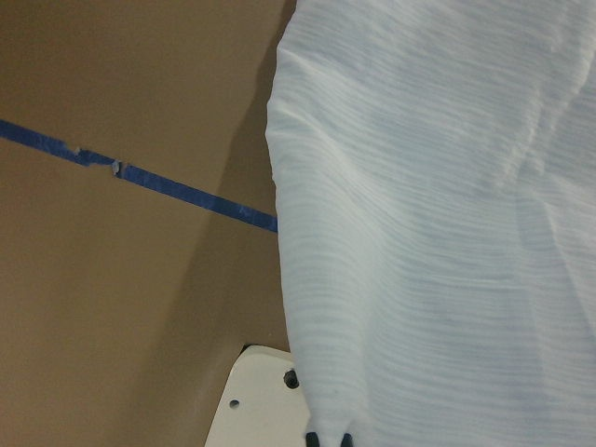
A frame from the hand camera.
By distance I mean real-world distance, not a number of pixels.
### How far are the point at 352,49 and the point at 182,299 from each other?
Roughly 187mm.

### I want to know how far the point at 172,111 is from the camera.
Roughly 262mm.

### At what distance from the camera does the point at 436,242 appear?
Roughly 279mm.

